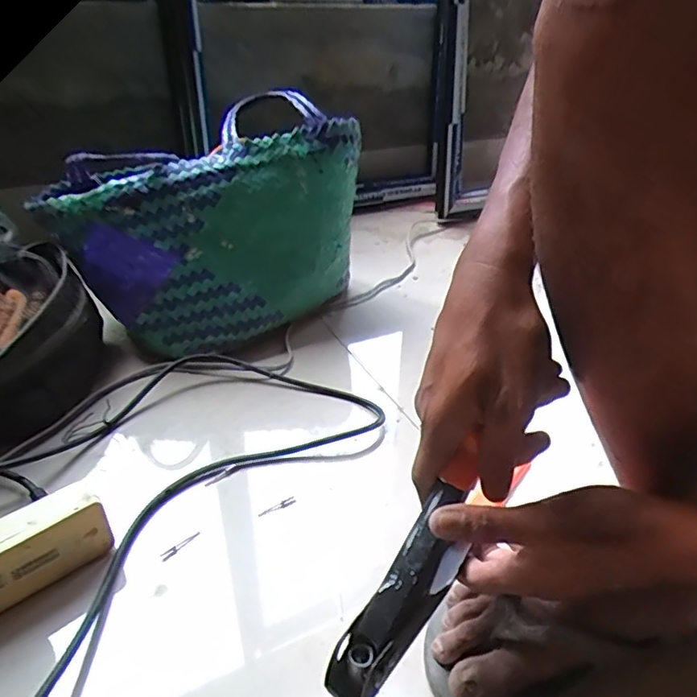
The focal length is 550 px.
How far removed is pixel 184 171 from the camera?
0.70 metres

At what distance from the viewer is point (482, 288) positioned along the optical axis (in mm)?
298

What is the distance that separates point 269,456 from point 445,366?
0.31 metres

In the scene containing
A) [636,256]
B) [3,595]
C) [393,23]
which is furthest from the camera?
[393,23]

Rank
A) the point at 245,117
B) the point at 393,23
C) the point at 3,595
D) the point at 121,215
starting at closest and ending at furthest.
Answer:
the point at 3,595 → the point at 121,215 → the point at 245,117 → the point at 393,23

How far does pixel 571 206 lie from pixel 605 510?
0.16 meters

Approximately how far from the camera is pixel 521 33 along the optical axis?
141.9 cm

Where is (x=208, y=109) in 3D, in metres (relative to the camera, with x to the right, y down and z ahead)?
(-0.266, -0.456, 1.048)

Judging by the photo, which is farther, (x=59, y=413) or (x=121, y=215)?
(x=121, y=215)

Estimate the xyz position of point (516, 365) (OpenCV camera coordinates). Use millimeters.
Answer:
(88, 9, 288)

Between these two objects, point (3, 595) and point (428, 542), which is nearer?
point (428, 542)

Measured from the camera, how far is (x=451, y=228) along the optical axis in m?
1.19

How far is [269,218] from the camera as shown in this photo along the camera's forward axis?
2.337 feet

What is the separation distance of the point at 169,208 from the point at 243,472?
354mm

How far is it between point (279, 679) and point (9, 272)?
0.61 meters

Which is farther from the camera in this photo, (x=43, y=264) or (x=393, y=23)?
(x=393, y=23)

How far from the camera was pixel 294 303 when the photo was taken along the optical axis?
2.513ft

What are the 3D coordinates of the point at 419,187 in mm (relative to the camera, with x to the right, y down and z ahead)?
(169, -381, 1303)

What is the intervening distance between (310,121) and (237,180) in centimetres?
13.4

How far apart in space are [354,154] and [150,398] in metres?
0.43

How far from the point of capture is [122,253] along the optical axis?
2.278ft

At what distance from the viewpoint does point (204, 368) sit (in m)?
0.69

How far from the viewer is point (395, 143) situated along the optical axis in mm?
1283
